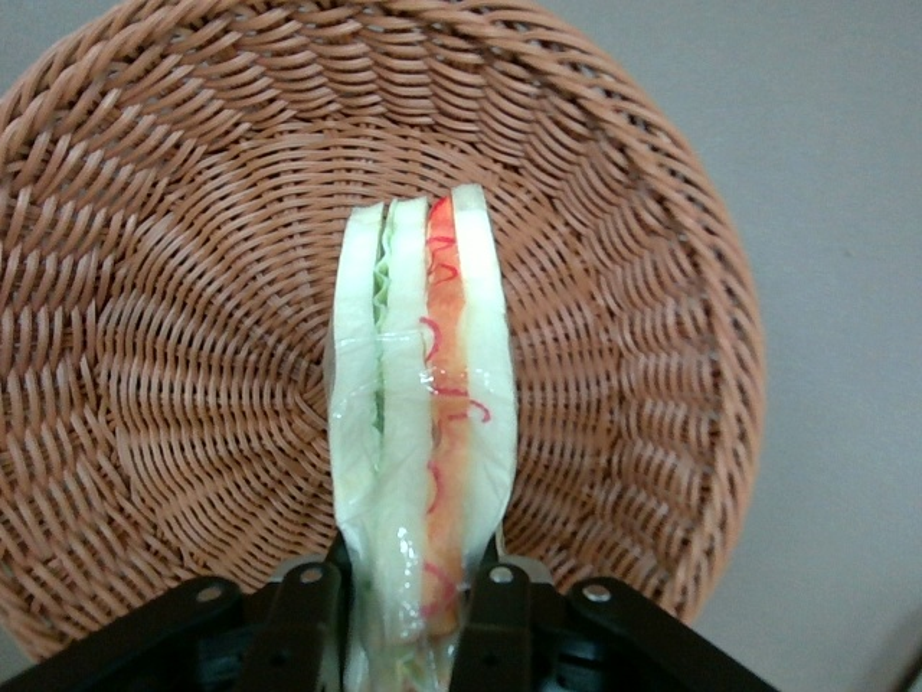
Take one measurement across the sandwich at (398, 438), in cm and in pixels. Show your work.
Real size ≈ 4.7 cm
Opposite edges: (330, 438), (516, 438)
Apparent size = 516 - 330 = 186 px
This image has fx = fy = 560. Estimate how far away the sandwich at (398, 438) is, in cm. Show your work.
Depth = focal length × real size / apparent size = 560 × 4.7 / 186 = 14.2 cm
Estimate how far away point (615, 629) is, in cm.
9.9
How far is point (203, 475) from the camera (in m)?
0.237
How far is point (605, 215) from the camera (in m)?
0.205
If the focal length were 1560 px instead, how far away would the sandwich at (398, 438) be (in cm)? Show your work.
Depth = focal length × real size / apparent size = 1560 × 4.7 / 186 = 39.4 cm
